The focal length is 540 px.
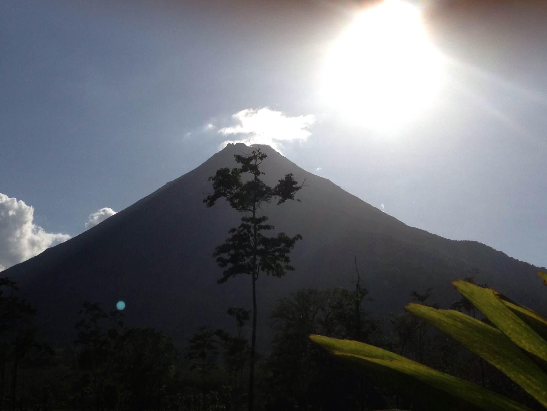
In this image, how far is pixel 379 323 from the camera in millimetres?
41444

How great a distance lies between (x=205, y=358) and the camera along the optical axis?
205 ft

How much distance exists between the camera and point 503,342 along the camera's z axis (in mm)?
908

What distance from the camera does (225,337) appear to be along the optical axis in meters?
48.0

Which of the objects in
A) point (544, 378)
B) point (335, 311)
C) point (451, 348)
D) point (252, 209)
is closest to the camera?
point (544, 378)

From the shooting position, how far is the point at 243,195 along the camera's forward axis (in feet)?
67.9

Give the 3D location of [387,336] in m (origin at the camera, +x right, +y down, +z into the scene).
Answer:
(15.49, 17.85, 76.25)

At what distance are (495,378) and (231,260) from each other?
20234mm

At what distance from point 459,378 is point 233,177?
19769mm

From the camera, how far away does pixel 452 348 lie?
43003mm

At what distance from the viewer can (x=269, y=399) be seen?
4836 cm

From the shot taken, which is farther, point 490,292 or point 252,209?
point 252,209

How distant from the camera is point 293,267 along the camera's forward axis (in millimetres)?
19993

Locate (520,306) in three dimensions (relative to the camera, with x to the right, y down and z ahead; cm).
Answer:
(41, 17, 93)

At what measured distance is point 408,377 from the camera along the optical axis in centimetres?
82

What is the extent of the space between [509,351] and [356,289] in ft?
85.7

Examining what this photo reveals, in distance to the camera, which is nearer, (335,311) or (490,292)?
(490,292)

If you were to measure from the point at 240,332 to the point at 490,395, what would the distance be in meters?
49.7

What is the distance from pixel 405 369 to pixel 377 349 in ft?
0.25

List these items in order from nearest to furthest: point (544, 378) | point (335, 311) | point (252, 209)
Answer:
point (544, 378), point (252, 209), point (335, 311)

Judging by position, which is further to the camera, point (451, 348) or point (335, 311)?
point (451, 348)

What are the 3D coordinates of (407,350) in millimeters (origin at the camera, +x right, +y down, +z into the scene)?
(12361, 13376, 51797)

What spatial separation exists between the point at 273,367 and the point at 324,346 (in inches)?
1911
